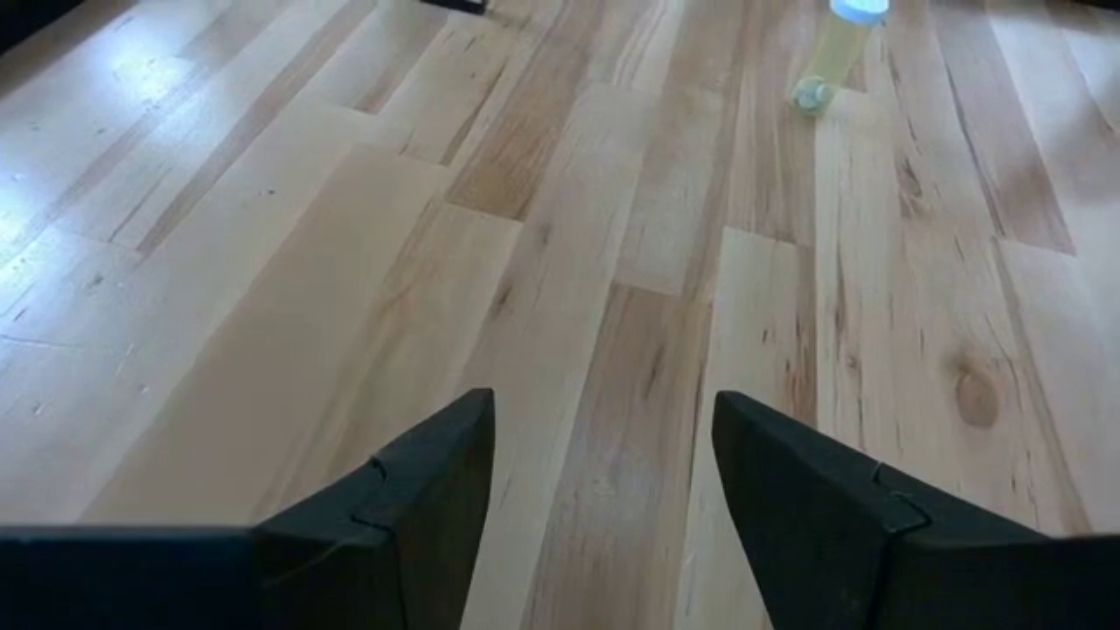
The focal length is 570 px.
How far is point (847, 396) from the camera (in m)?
0.22
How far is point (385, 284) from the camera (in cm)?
22.5
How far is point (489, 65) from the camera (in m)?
0.31
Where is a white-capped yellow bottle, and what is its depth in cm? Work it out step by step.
Position in the image: (814, 86)
Opposite edges: (817, 39), (855, 61)
Size in pixels = sqrt((855 - 817)**2 + (61 - 39)**2) = 44 px
True size ~ 2.3 cm
Depth = focal length * true size / size in pixels = 570 * 2.3 / 44 = 29.8 cm
